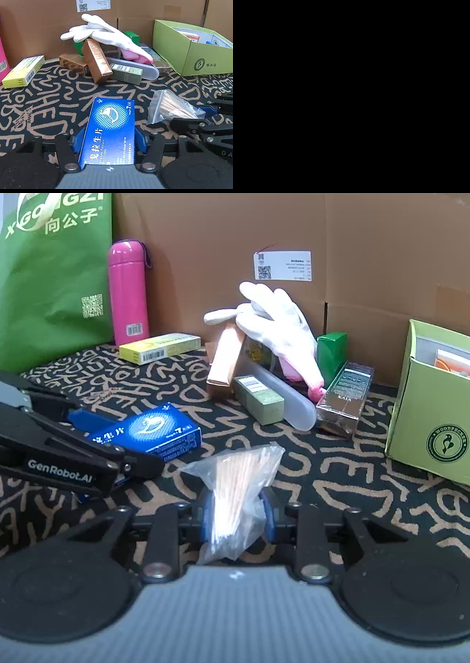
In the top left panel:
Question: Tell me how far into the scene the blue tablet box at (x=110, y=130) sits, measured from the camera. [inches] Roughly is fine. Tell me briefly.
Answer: I'd say 5in.

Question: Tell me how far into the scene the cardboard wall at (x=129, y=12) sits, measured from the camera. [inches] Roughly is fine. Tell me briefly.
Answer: I'd say 11in.

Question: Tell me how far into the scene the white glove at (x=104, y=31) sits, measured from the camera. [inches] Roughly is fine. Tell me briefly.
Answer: I'd say 9in.

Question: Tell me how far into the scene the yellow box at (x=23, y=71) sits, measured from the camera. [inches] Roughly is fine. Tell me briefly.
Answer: I'd say 9in.

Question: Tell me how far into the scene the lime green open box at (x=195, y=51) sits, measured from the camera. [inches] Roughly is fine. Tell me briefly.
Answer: I'd say 9in.

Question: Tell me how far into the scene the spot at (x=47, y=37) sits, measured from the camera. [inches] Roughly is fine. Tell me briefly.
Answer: I'd say 11in.

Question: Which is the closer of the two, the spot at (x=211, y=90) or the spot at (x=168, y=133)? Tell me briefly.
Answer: It looks like the spot at (x=168, y=133) is nearer.

